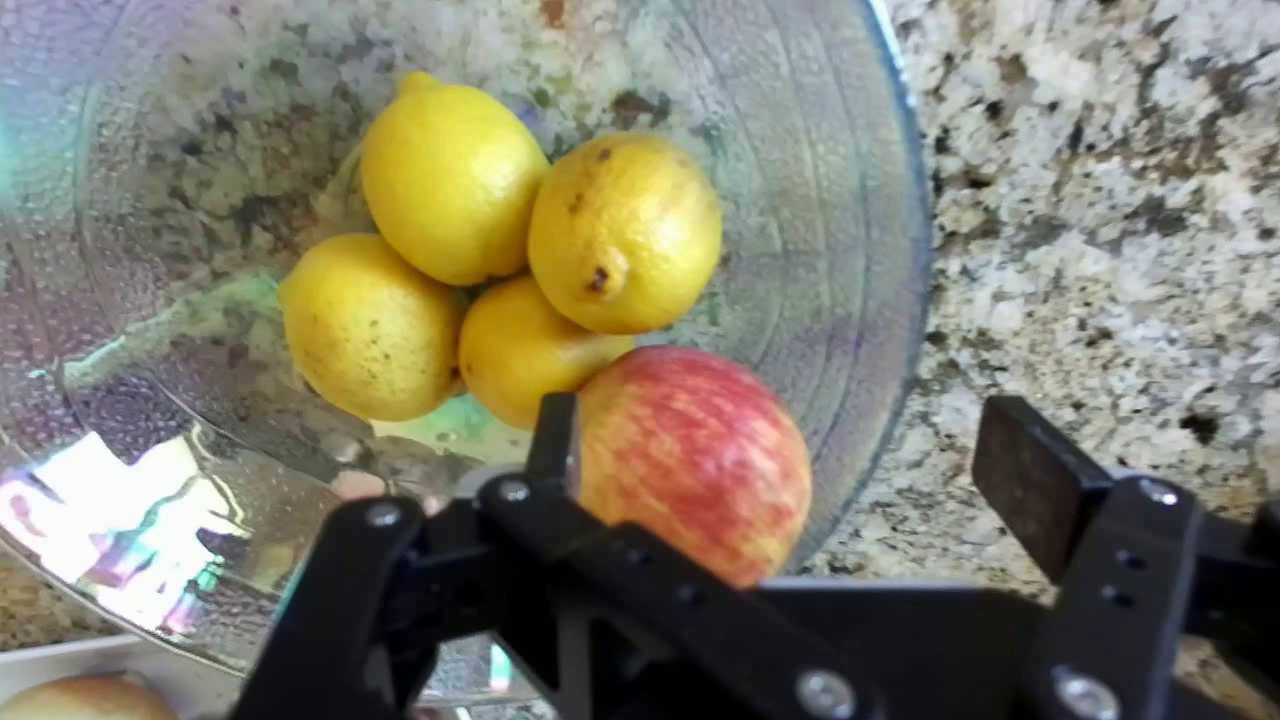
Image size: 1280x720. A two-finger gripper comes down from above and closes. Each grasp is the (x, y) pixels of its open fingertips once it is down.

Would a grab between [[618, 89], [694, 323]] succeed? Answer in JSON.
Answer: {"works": false, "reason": "blocked"}

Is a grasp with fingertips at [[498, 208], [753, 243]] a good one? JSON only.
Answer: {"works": true}

